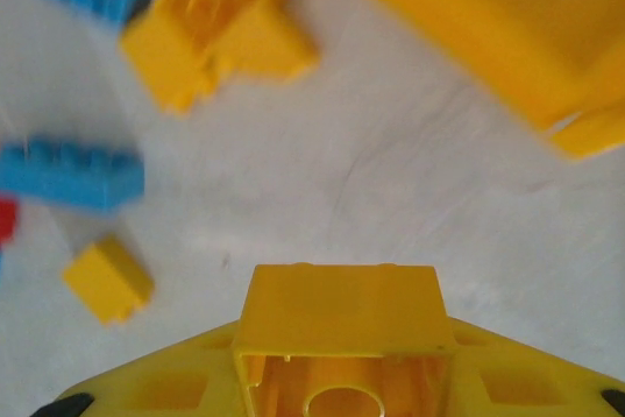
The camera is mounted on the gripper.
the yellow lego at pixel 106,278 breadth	4 centimetres.
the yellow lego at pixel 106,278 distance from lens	24 centimetres.
